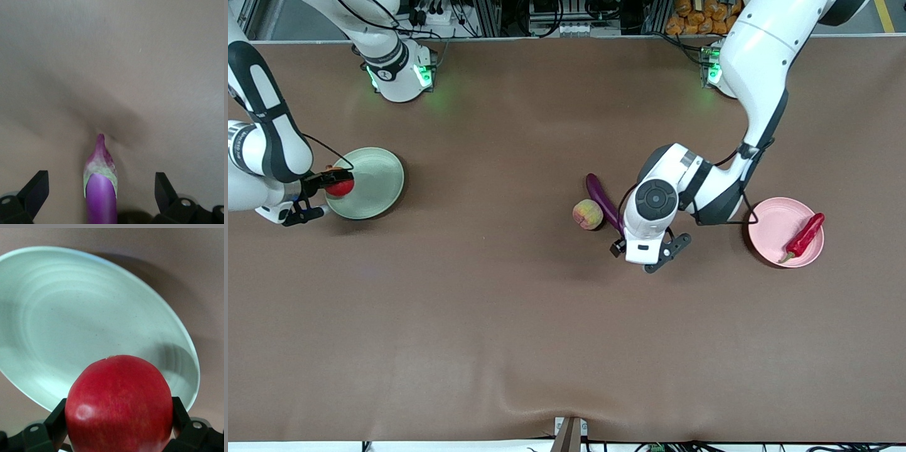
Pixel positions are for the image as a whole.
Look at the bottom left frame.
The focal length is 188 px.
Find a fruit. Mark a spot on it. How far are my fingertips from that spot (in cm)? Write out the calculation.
Where the fingertips would meet: at (121, 406), depth ≈ 16.4 cm
Fruit: at (121, 403), depth ≈ 11.0 cm
Ahead = object depth - fingertip depth = 11.0 - 16.4 = -5.4 cm
Right of the fingertips ≈ 0.3 cm
Down from the fingertips ≈ -2.1 cm
Total distance = √(ahead² + right² + down²) = √((-5.4)² + 0.3² + (-2.1)²) = 5.8 cm
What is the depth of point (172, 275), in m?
0.137
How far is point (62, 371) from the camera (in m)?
0.224
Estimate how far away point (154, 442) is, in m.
0.113
